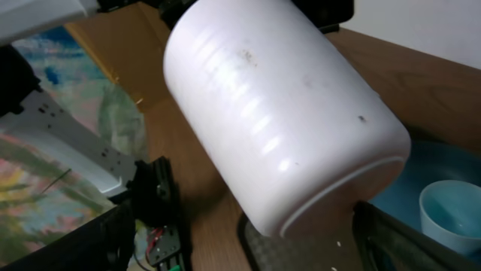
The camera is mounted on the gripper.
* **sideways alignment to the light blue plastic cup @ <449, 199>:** Right: 27.8 centimeters.
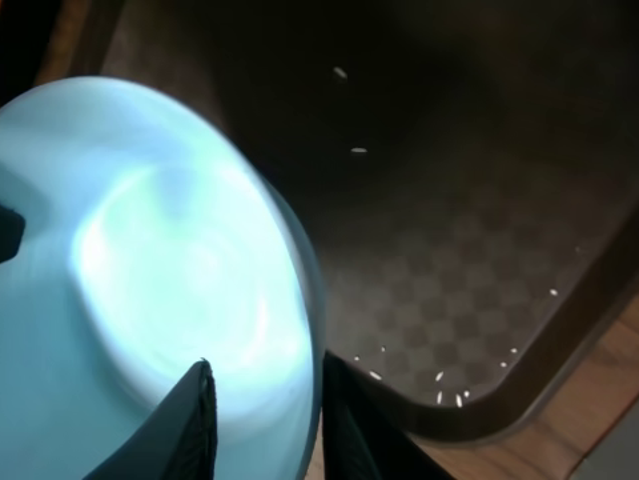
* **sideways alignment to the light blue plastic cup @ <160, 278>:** Left: 3.3 centimeters.
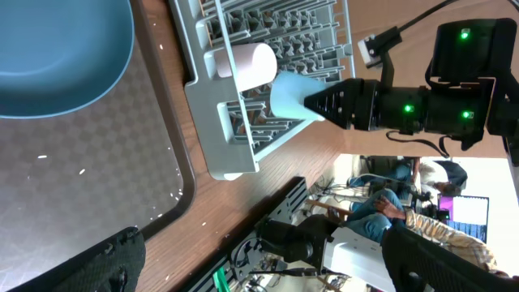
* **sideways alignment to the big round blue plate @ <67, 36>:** Left: 20.6 centimeters.
